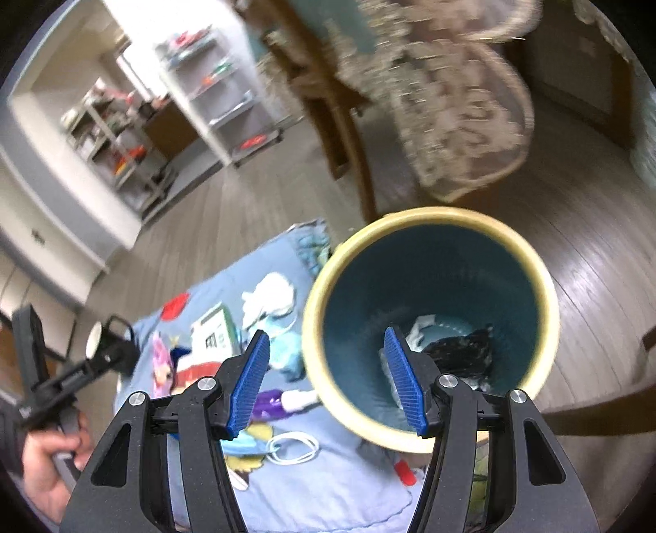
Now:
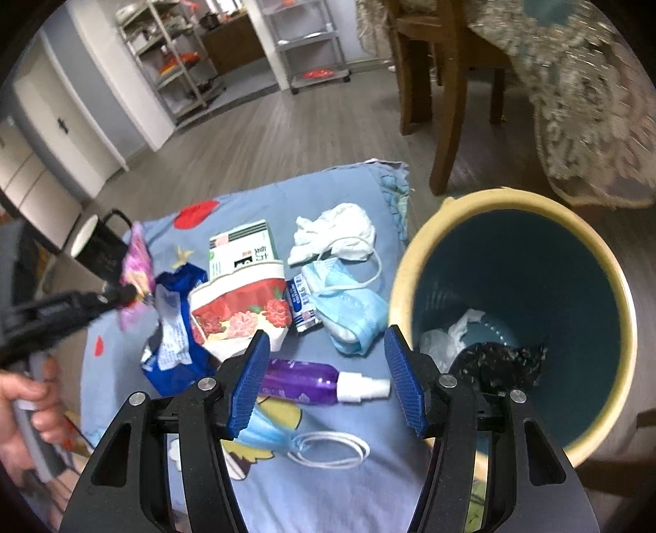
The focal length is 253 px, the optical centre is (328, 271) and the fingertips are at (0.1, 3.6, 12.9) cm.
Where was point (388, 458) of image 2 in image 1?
[333, 446]
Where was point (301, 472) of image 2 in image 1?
[282, 470]
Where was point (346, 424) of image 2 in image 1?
[299, 428]
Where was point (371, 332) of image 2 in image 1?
[296, 361]
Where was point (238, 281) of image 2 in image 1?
[209, 350]
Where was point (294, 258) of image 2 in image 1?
[246, 324]
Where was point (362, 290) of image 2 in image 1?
[286, 334]
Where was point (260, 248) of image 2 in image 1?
[219, 325]
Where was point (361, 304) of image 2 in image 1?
[285, 344]
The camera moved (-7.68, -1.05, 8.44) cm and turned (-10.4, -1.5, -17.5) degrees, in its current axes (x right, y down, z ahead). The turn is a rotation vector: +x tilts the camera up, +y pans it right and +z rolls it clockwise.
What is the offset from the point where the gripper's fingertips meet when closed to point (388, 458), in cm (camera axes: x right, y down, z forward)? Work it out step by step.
Same point in image 1: (333, 446)
Lens distortion: too large to triangulate
Depth by eye ≈ 14.0 cm
Right of the camera ≈ 4.2 cm
Down from the camera ≈ 13.3 cm
From the fingertips = (right, down, depth) − fingertips = (4.2, 13.3, 14.0) − (0.1, 3.6, 12.9) = (4.1, 9.7, 1.1) cm
Between the fingers? no
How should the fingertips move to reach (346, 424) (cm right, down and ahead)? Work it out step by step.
Same point in image 1: (299, 428)
Lens distortion: too large to triangulate
Depth by eye ≈ 16.0 cm
Right of the camera ≈ 1.3 cm
Down from the camera ≈ 11.3 cm
From the fingertips = (right, down, depth) − fingertips = (1.3, 11.3, 16.0) − (0.1, 3.6, 12.9) = (1.2, 7.7, 3.1) cm
Between the fingers? no
